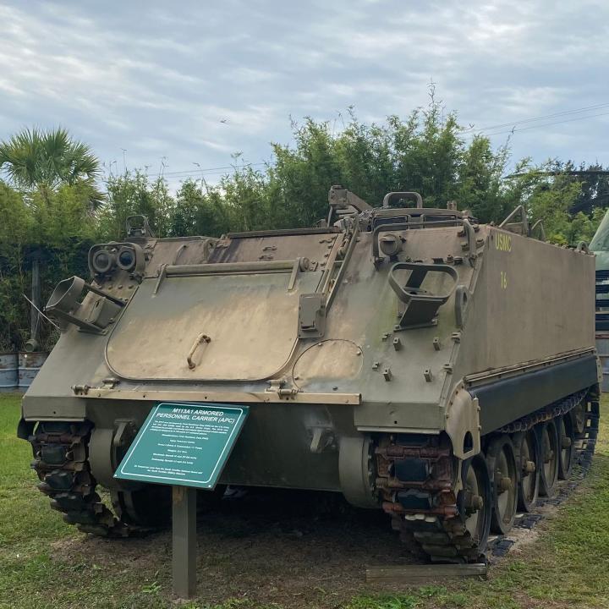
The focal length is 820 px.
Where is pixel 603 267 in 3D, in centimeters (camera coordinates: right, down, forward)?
(705, -87, 1930)

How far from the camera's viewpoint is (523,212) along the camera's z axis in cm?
735

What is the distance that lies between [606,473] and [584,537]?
298 centimetres

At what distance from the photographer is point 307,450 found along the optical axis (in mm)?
5258

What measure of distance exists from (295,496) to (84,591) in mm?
2720

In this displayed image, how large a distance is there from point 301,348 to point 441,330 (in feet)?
3.06

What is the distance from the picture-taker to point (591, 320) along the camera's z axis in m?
9.65

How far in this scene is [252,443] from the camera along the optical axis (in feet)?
17.7

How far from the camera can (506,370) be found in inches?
236

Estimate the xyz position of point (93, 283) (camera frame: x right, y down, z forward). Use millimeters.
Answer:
(-1727, -170, 6703)

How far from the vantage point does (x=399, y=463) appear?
189 inches

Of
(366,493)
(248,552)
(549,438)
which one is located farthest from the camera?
(549,438)

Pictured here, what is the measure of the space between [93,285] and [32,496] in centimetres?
273

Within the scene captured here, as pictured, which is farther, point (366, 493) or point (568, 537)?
point (568, 537)

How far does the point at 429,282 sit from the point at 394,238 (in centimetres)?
41

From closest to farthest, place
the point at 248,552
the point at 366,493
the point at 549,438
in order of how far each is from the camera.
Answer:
the point at 366,493 < the point at 248,552 < the point at 549,438

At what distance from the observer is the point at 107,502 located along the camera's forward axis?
25.3 feet

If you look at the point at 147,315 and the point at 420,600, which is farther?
the point at 147,315

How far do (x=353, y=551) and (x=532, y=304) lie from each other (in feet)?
8.28

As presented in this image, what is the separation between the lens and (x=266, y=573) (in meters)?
5.65

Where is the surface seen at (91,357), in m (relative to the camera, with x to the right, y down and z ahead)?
(-1.54, 0.38, 5.94)

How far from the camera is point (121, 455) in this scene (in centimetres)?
561

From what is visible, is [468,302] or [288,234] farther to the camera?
[288,234]
